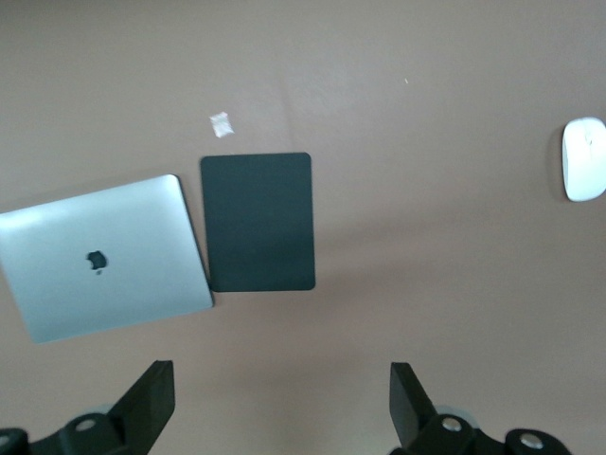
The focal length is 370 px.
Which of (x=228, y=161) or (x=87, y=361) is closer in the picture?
(x=228, y=161)

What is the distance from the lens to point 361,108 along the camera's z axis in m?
0.51

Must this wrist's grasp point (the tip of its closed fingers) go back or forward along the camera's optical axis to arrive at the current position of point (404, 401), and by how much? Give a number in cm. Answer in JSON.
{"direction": "back", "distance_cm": 4.1}

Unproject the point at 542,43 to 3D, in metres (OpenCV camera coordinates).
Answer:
(0.319, -0.254, 0.491)

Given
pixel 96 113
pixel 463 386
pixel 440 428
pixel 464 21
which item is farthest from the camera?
pixel 463 386

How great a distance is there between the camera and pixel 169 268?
21.74 inches

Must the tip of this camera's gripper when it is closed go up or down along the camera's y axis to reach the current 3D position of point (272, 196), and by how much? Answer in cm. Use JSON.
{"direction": "up", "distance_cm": 11.3}

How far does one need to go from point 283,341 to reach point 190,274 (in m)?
0.18

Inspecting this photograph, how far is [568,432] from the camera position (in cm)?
60.1

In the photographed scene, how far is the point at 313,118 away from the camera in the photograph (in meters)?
0.52

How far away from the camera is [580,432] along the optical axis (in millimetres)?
601

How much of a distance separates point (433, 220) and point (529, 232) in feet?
0.48

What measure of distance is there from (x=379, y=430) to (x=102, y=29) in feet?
2.43

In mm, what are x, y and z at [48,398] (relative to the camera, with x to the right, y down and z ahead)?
(-435, 282, 615)

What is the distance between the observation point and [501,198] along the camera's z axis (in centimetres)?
53.2

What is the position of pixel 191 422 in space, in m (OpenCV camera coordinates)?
(-0.193, 0.322, 0.616)

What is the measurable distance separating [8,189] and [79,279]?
0.560 feet

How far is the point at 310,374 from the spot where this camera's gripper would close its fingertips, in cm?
46.1

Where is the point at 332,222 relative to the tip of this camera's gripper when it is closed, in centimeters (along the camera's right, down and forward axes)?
(5.0, -7.6, 38.1)

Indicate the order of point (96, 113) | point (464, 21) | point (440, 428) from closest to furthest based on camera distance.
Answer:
point (440, 428), point (464, 21), point (96, 113)

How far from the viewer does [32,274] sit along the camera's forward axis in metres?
0.56

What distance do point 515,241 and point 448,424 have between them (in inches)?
20.46

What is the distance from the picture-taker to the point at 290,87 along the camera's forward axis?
51.1cm

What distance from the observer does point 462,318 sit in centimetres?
56.9

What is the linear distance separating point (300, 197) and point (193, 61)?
0.24 meters

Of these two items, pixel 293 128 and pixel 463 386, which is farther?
pixel 463 386

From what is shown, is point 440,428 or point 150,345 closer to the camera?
point 440,428
